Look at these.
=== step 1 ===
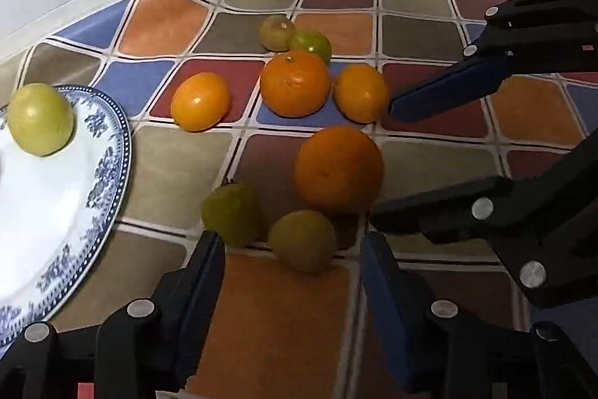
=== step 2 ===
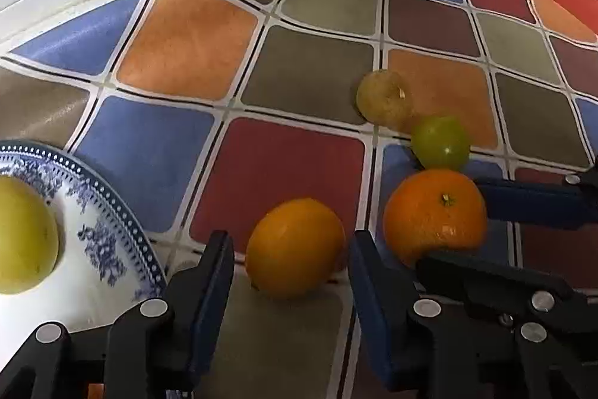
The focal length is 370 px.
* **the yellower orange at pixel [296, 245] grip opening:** 3.8 cm.
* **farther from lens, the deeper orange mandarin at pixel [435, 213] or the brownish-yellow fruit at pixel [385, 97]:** The brownish-yellow fruit.
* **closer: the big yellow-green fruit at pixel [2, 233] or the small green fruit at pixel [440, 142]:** The big yellow-green fruit.
